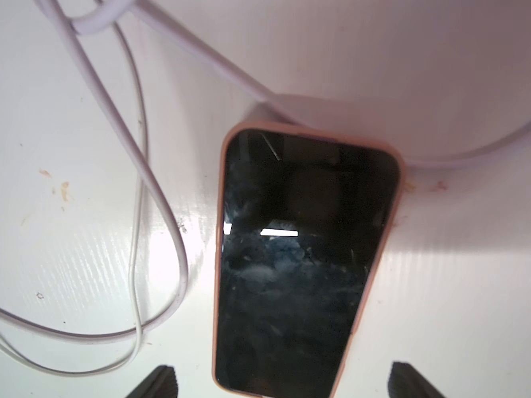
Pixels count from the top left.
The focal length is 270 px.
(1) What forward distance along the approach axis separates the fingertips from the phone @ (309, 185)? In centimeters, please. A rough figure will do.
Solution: 4 centimetres
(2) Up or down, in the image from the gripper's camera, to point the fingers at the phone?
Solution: Up
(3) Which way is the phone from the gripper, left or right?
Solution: Right
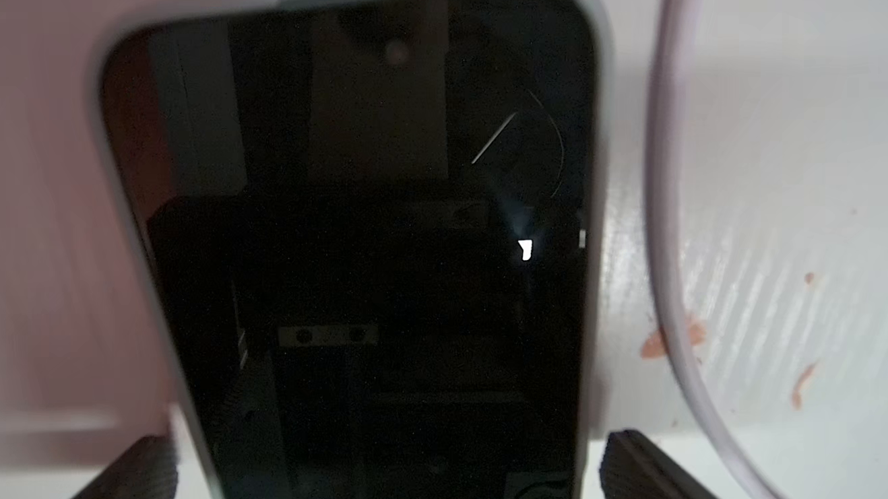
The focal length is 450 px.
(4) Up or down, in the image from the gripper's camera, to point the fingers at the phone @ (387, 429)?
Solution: Up
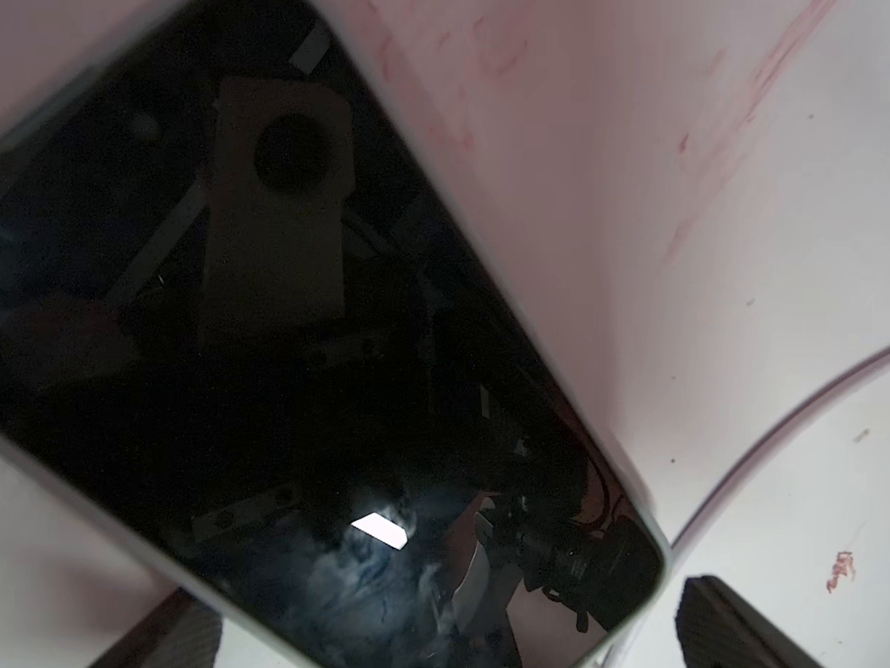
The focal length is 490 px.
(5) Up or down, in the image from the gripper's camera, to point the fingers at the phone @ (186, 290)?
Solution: Up
